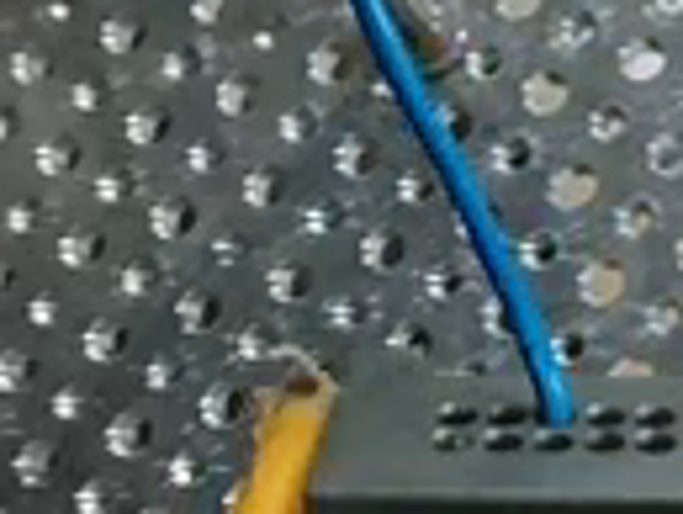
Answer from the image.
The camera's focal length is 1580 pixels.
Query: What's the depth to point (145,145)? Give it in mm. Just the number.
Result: 339
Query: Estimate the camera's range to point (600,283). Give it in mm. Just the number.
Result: 308
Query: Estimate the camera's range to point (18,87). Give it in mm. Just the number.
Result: 349
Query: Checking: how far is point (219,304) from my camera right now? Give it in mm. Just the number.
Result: 329
